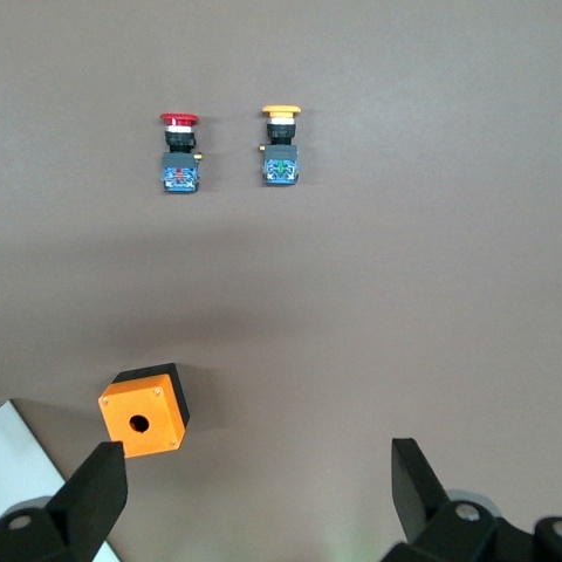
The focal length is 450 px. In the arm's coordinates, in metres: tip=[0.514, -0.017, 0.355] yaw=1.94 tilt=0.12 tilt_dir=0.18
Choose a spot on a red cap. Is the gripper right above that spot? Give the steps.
Red cap: pixel (185, 120)
Where the gripper would land: (282, 263)
Error right in the picture ≈ -0.093 m
Error up in the picture ≈ 0.151 m
Picture right, in the arm's axes = (cos(yaw), sin(yaw)) = (cos(1.94), sin(1.94)) = (-0.361, 0.933)
Picture up, in the arm's axes = (-sin(yaw), cos(yaw)) = (-0.933, -0.361)
Move = error right × picture right + error up × picture up = -0.093 × (-0.361, 0.933) + 0.151 × (-0.933, -0.361) = (-0.107, -0.141) m
Goal = tip + move = (0.514, -0.017) + (-0.107, -0.141) = (0.407, -0.158) m
Distance to move = √((-0.107)² + (-0.141)²) = 0.177 m
Lined up (within 0.02 m)? 0.177 ≥ 0.02, so no
